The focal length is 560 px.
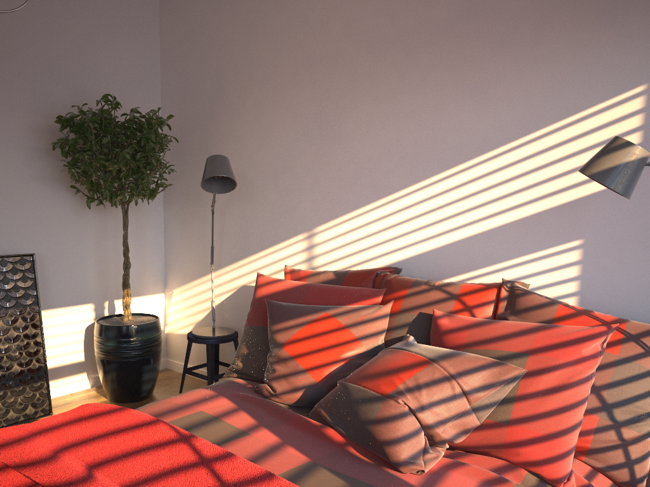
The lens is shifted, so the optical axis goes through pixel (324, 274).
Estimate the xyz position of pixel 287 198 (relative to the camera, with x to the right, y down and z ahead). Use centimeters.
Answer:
(-24, -48, 356)

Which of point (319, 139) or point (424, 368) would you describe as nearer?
point (424, 368)

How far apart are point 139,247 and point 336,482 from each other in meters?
3.05

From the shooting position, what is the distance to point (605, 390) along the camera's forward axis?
206 cm

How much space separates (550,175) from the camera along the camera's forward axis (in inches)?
100

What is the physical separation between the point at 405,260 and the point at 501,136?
81 centimetres

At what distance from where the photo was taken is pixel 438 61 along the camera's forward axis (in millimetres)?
2834

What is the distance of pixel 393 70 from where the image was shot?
300 cm

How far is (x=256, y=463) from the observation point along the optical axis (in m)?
1.79

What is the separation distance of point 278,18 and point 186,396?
7.81 feet

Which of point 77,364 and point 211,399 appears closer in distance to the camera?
point 211,399

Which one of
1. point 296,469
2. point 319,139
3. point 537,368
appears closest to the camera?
point 296,469

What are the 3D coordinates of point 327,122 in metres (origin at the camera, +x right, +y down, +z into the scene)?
(0.01, -0.89, 3.31)

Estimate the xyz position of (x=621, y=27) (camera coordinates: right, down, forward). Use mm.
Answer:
(1222, -1019, 2319)

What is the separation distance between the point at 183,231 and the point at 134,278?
51cm

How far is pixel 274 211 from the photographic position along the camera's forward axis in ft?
12.0

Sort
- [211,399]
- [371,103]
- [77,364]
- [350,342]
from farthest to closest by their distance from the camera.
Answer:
1. [77,364]
2. [371,103]
3. [350,342]
4. [211,399]

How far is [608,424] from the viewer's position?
201 cm

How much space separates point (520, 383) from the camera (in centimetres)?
199

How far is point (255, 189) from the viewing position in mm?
3735

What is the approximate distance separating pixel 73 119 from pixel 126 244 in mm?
835

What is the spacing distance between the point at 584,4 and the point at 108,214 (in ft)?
10.5

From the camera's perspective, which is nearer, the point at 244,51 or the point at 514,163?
the point at 514,163
